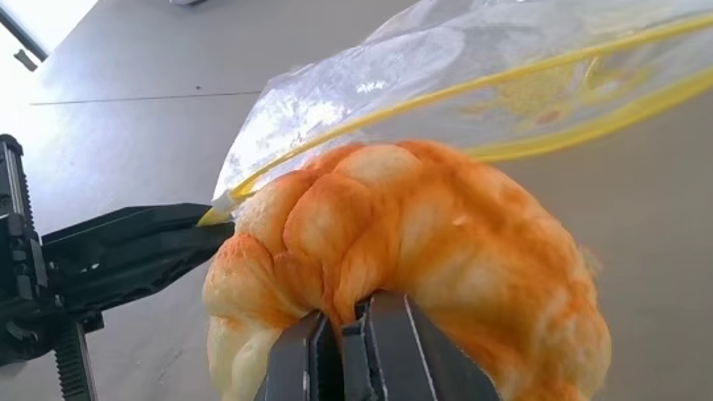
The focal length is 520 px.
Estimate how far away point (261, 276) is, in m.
0.10
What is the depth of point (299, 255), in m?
0.10
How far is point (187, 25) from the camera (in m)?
0.46
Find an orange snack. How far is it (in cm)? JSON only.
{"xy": [440, 267], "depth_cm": 9.6}
